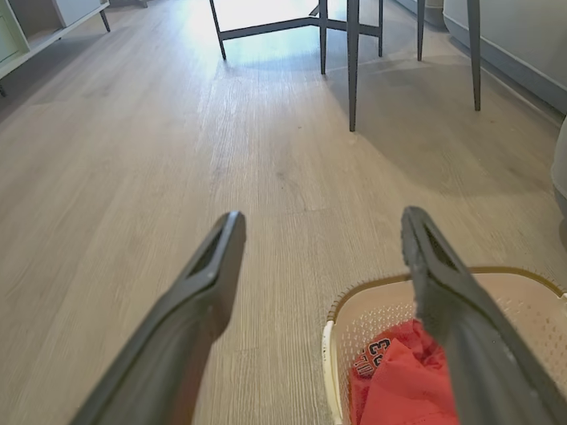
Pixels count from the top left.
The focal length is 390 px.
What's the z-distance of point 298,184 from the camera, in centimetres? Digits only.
97.2
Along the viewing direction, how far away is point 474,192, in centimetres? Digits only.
83.1
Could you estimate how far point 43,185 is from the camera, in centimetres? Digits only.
118.0
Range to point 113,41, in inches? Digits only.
92.3
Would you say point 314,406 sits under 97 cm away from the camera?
Yes.
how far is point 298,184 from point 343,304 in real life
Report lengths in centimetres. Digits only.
50.3
